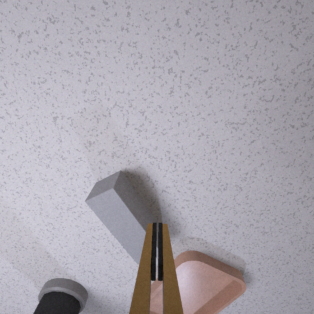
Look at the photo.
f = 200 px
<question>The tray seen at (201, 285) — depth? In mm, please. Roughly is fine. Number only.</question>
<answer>362</answer>
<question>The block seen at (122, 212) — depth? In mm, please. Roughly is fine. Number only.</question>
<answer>245</answer>
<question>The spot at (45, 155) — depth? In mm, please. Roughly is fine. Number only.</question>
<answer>266</answer>
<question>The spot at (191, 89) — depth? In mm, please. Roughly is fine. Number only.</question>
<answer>226</answer>
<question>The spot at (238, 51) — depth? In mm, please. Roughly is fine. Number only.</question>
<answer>209</answer>
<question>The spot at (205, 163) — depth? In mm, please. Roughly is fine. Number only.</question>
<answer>263</answer>
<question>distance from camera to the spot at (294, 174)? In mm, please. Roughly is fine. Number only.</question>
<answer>266</answer>
